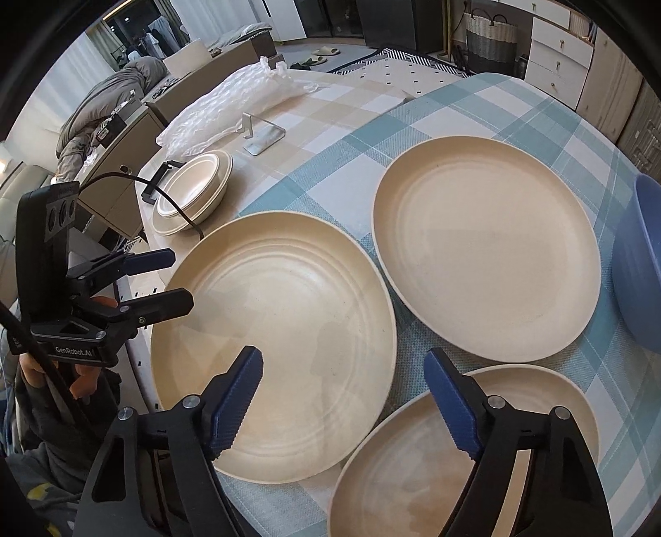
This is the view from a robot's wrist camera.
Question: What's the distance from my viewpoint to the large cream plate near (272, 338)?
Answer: 19.3 cm

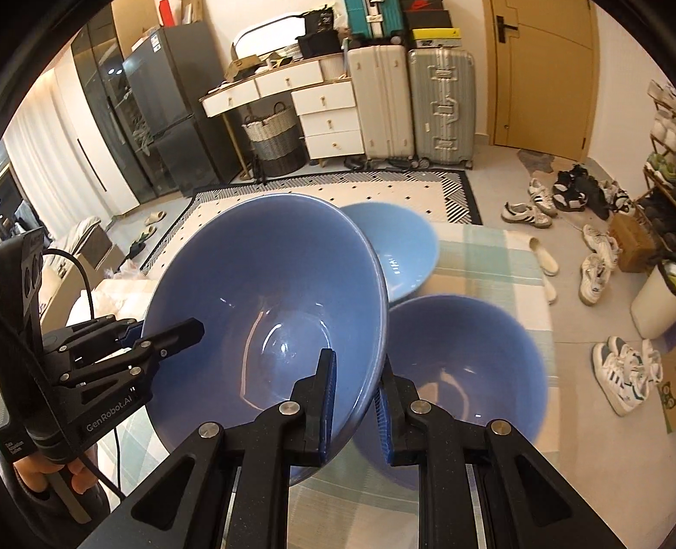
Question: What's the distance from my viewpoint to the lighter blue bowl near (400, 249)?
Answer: 35.8 cm

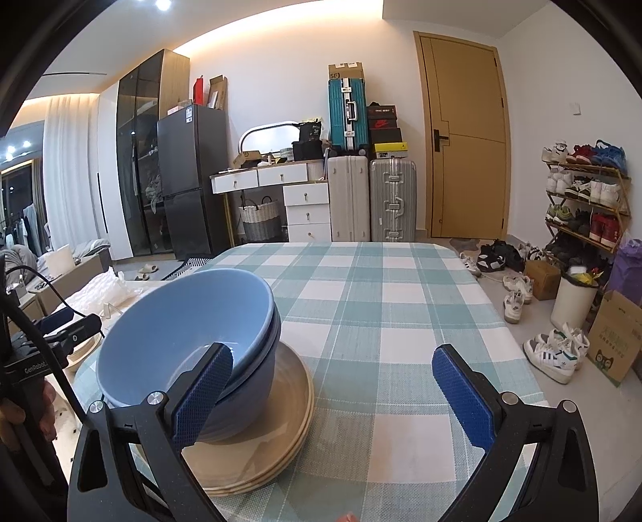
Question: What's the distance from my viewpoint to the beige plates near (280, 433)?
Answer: 19.2 cm

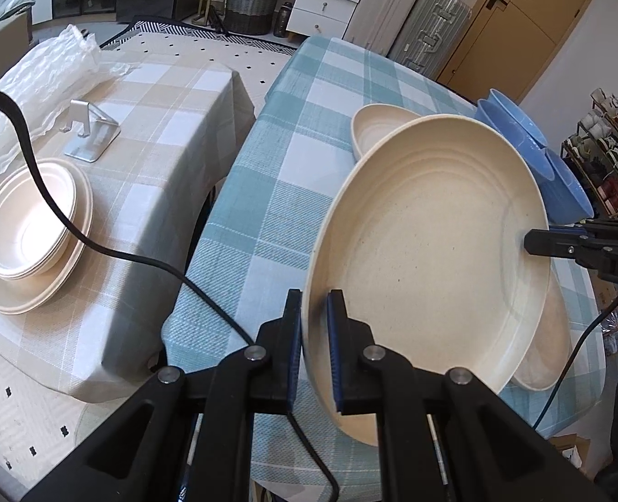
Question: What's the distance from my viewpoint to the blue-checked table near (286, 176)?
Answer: 27.5 cm

